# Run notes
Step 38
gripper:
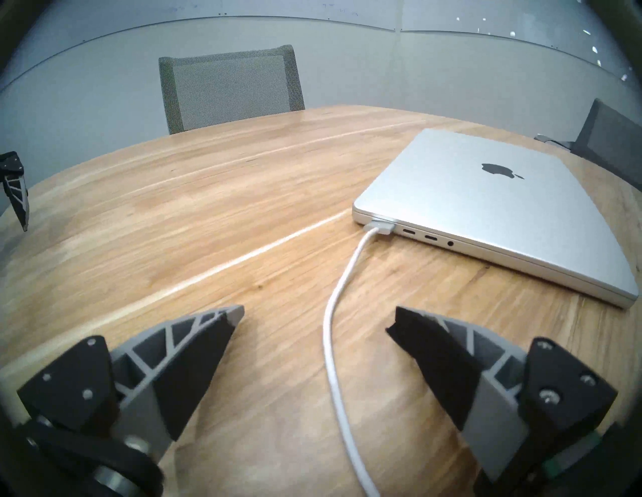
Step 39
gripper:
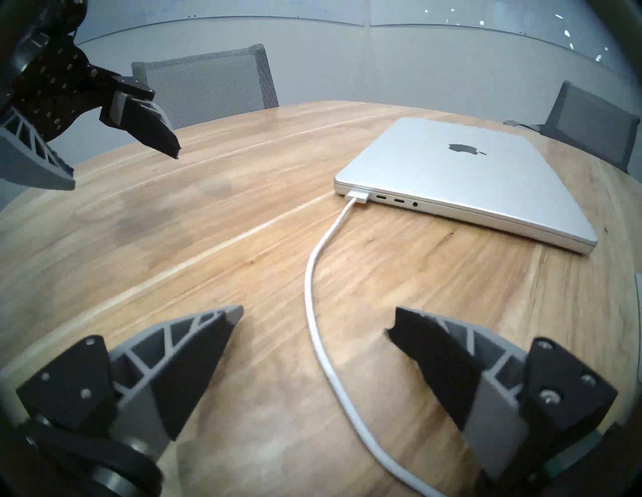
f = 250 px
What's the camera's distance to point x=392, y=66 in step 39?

84.0 inches.

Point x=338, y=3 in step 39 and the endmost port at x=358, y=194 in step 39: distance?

102.0 inches.

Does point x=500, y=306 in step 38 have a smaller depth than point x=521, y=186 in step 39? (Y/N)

Y.

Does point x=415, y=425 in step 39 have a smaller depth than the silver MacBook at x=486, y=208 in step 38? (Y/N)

Y.

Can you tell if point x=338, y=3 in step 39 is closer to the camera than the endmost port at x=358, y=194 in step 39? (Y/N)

N.

